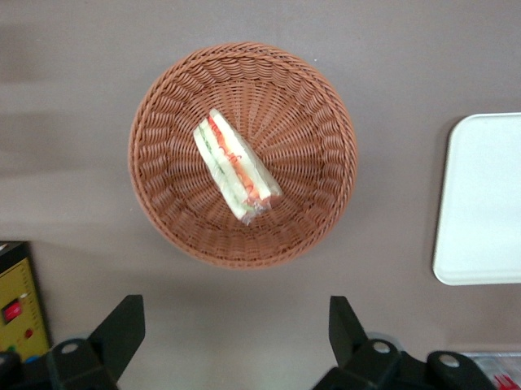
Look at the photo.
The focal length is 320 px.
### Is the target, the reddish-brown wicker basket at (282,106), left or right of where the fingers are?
right

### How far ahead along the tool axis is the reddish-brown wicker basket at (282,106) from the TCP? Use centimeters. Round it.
roughly 28 centimeters

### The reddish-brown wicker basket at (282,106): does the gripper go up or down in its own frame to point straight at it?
up

